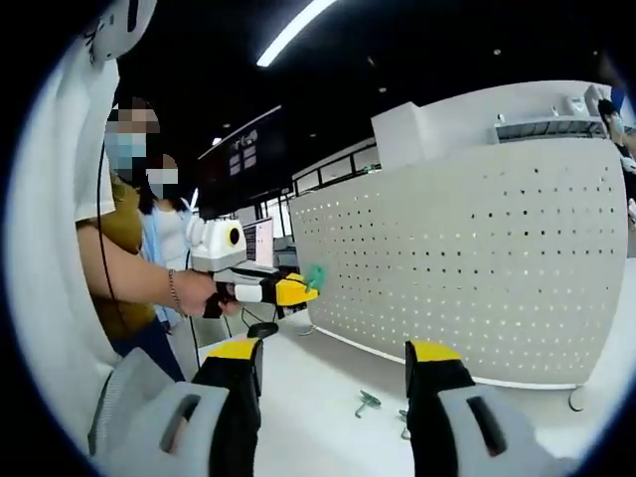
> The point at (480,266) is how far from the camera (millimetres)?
about 236 mm
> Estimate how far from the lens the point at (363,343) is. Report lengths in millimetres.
about 444 mm
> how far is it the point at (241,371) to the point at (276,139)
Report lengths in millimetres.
about 762 mm
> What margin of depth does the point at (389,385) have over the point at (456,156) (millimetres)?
about 75 mm
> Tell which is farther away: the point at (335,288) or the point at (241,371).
the point at (335,288)
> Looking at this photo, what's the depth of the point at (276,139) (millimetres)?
about 679 mm
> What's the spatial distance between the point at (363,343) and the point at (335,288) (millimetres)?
about 146 mm
